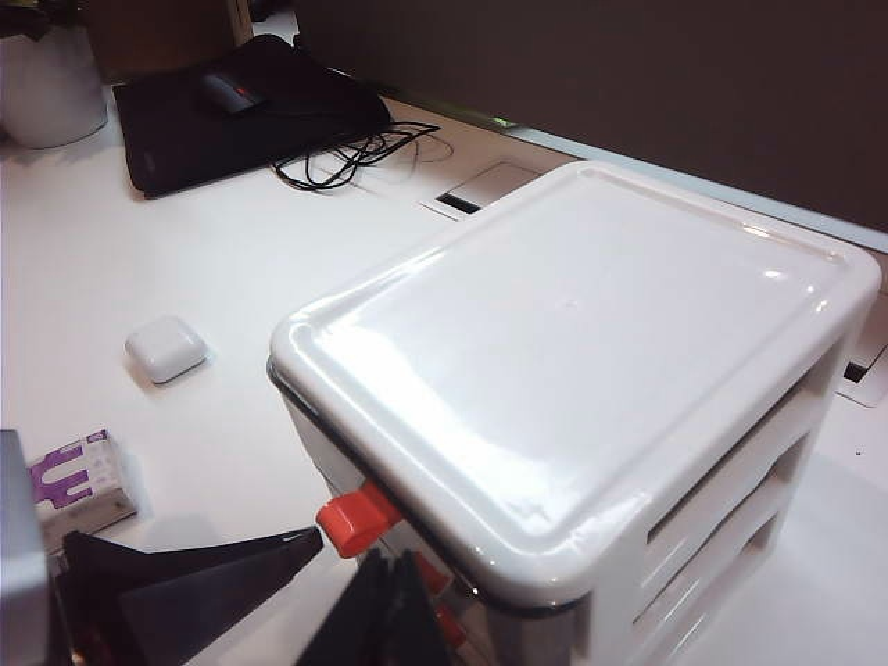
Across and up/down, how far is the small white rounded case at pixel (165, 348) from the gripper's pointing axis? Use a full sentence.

To line the gripper up with the small white rounded case at pixel (165, 348) in its own frame, it should move 195 mm to the left and 157 mm down.

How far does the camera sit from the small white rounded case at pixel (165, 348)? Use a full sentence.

The small white rounded case is at a depth of 437 mm.

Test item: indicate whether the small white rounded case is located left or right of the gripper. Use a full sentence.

The small white rounded case lies to the gripper's left.

